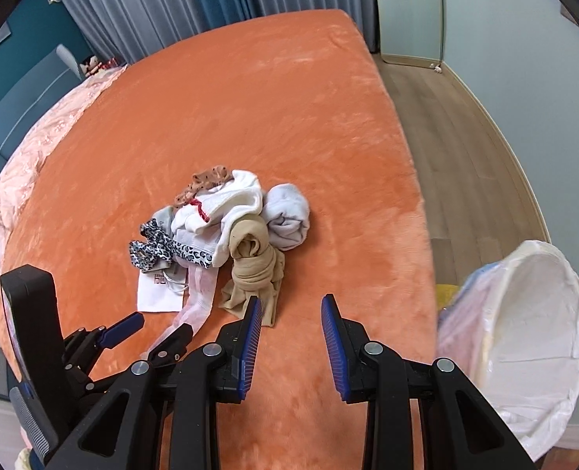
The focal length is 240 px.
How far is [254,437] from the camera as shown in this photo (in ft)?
0.545

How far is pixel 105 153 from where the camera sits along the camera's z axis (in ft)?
1.582

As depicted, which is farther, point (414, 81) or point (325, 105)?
point (414, 81)

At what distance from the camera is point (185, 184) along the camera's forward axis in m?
0.338

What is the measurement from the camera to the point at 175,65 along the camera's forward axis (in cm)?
70.7

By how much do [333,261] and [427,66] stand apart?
1.955 meters

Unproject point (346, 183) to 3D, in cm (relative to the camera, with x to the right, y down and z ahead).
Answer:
(6.8, -6.1, 28.0)

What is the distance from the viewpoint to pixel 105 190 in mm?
395

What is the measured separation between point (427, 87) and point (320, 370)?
1.658 meters

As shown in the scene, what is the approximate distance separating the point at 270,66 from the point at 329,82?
18.5 centimetres

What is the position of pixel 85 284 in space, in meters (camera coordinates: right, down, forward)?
(-0.341, 0.078, 0.293)

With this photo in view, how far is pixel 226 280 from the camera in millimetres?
251

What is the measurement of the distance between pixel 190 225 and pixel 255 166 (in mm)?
144

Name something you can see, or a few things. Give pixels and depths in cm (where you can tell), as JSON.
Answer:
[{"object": "orange plush bedspread", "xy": [281, 110], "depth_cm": 37.6}, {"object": "pale wall", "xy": [524, 59]}]

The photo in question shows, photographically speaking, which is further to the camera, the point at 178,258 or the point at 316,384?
the point at 178,258

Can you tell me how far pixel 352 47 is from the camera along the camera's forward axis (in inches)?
19.36

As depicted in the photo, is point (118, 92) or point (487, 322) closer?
point (487, 322)

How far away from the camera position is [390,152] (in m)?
0.302
